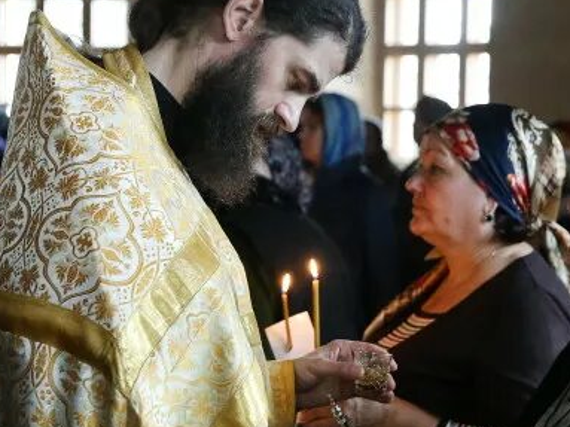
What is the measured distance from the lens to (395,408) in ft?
9.38

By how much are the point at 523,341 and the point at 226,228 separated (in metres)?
1.16

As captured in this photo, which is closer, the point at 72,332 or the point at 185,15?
the point at 72,332

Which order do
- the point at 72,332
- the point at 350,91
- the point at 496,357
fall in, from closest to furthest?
the point at 72,332 < the point at 496,357 < the point at 350,91

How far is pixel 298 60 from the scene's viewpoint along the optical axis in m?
2.34

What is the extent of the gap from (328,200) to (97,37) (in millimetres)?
8186

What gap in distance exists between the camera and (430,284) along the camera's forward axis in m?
3.36

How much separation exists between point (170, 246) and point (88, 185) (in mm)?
149

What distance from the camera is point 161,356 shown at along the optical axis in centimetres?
192

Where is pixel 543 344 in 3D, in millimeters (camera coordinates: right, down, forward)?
(592, 300, 2924)

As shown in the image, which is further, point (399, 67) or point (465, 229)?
point (399, 67)

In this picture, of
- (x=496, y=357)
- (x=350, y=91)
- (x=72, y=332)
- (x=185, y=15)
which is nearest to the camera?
(x=72, y=332)

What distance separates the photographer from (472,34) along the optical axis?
39.3 feet

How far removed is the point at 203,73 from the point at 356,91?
394 inches

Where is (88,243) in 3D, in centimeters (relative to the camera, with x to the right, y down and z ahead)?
(-28, 4, 191)

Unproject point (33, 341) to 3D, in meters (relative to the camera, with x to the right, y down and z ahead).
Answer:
(-0.36, 0.19, 1.92)

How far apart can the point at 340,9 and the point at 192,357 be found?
759mm

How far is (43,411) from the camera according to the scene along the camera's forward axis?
1.90 metres

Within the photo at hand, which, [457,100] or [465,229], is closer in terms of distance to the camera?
[465,229]

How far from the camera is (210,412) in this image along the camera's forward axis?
1963 millimetres

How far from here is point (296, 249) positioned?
12.5ft

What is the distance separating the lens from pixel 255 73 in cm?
230

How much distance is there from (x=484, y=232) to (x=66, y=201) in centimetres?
152
